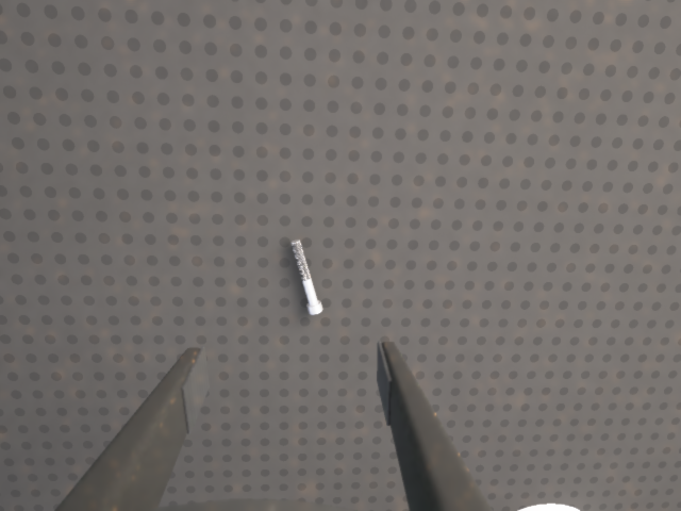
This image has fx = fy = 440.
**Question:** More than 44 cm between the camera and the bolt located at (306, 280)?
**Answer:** No

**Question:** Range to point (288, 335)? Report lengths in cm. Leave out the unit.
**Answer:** 23.8

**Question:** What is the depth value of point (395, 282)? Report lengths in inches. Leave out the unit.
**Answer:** 9.2

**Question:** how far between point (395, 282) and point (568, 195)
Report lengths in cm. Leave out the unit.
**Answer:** 9.9

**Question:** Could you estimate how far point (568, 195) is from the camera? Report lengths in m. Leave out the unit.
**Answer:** 0.226

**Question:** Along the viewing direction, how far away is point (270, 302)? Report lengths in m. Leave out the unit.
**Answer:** 0.232

